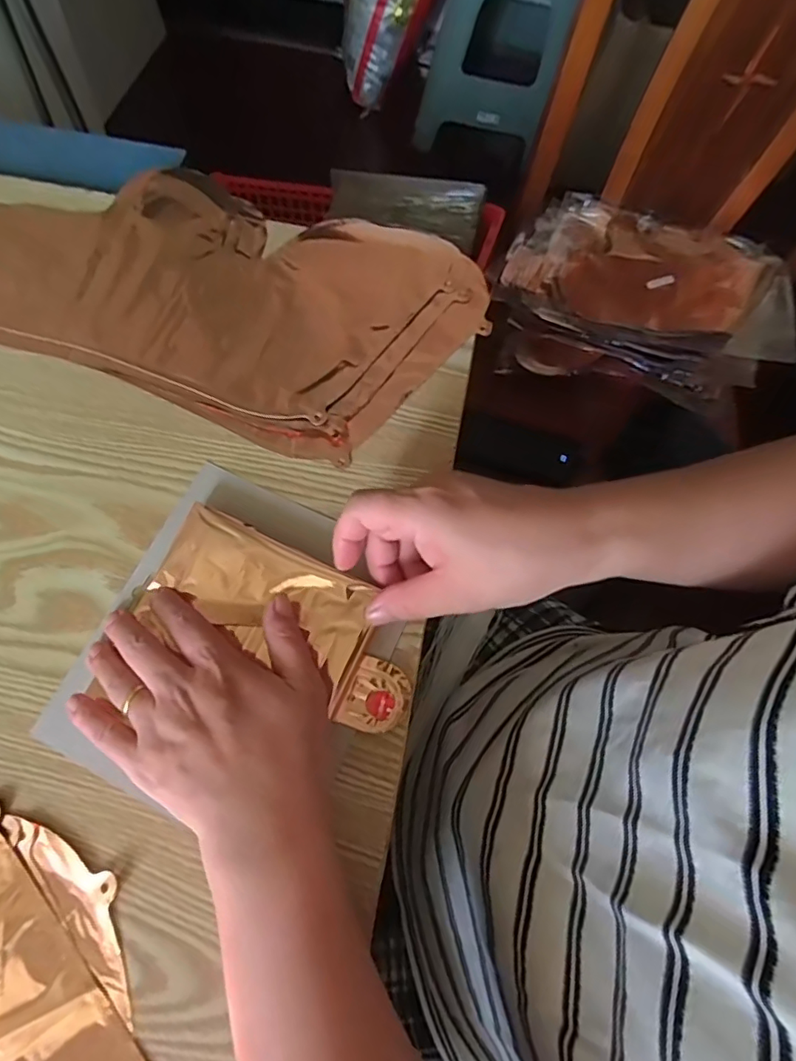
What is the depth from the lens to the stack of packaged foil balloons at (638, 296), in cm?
71.7
